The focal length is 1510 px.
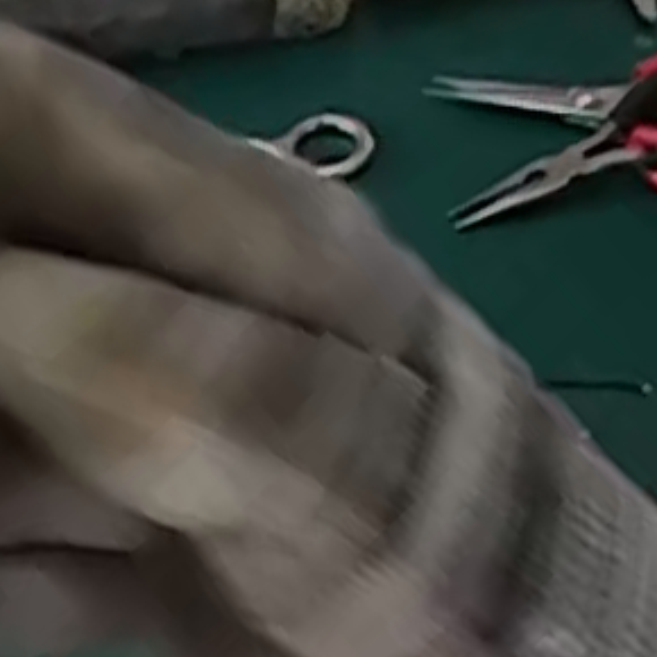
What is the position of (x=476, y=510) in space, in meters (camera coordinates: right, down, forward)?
(0.017, 0.021, 0.173)

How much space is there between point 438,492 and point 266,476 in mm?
20

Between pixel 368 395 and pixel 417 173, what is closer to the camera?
pixel 368 395

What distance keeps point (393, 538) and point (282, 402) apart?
0.020 meters

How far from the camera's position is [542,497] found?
0.585ft

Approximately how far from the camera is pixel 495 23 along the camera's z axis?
63.2 cm

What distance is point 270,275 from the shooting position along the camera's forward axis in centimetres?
17.8

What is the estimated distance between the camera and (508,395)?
0.595 ft

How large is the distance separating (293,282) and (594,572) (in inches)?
1.97

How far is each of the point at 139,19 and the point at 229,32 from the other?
36 millimetres

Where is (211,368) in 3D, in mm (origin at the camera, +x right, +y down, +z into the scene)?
(-13, 4, 168)

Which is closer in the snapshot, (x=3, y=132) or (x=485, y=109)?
(x=3, y=132)

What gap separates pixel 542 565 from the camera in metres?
0.176

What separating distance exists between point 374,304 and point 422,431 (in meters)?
0.017

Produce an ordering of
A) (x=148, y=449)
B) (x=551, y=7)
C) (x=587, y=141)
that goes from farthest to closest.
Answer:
(x=551, y=7) > (x=587, y=141) > (x=148, y=449)

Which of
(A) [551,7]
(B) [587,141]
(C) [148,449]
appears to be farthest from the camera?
(A) [551,7]

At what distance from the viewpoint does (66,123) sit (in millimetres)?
177

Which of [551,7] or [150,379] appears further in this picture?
[551,7]

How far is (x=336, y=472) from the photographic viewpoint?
6.52 inches

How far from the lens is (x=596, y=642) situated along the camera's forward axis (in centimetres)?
17.7

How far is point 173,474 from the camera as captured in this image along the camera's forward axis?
0.546 ft

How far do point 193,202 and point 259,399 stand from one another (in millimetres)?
26

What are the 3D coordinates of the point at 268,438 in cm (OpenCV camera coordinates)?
(-0.7, 1.2, 16.6)
